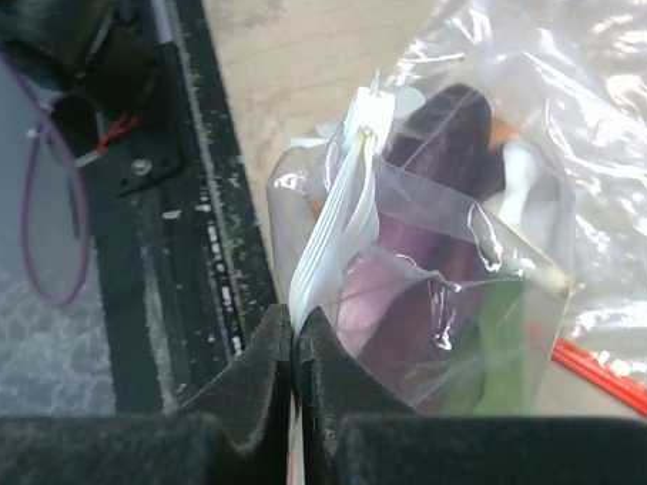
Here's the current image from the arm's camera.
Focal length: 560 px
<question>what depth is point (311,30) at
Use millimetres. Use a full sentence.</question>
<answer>Looking through the camera, point (311,30) is about 448 mm away.</answer>
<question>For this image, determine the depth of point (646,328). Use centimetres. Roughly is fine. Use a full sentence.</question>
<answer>Point (646,328) has a depth from the camera of 31 cm.</answer>
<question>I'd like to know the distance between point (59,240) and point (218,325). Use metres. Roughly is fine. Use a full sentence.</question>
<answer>The segment joining point (59,240) and point (218,325) has a length of 0.18 m.</answer>
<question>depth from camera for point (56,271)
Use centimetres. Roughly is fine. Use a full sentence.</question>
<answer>Point (56,271) sits 47 cm from the camera.</answer>
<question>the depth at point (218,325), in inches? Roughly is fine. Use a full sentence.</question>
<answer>The distance between the lens and point (218,325) is 16 in.</answer>
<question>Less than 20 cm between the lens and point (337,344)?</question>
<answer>Yes.</answer>
